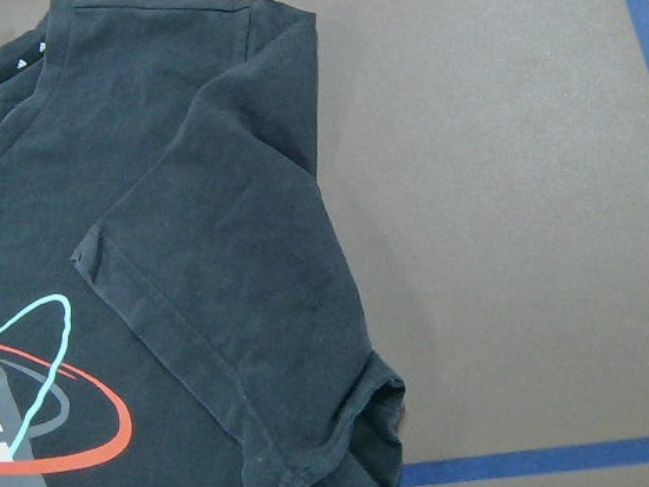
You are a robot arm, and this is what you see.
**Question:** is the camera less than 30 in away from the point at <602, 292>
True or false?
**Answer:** true

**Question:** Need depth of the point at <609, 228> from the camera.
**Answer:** around 11.7 in

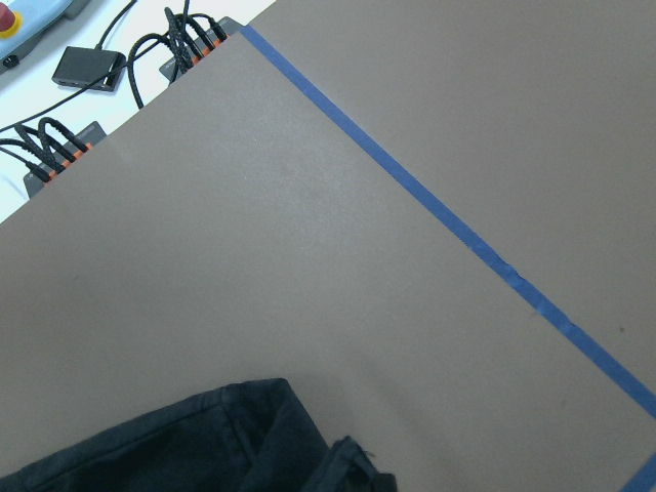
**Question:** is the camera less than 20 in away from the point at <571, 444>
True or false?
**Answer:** true

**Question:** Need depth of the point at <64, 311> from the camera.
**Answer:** around 12.7 in

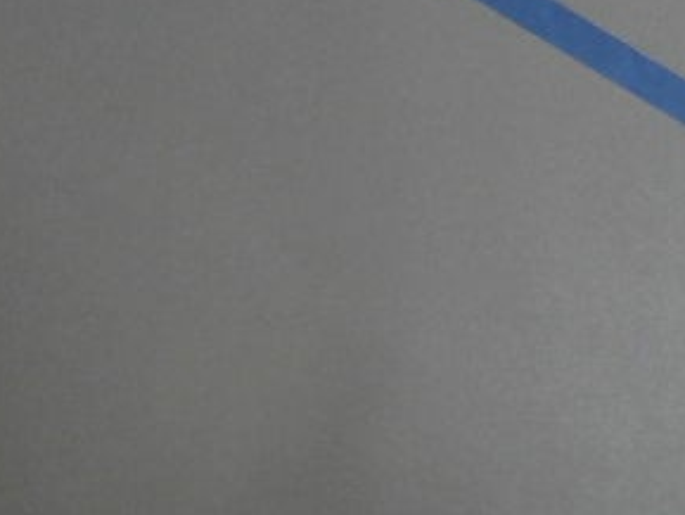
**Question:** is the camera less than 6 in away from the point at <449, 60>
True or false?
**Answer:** false

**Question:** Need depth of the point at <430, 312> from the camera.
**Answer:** around 8.1 in

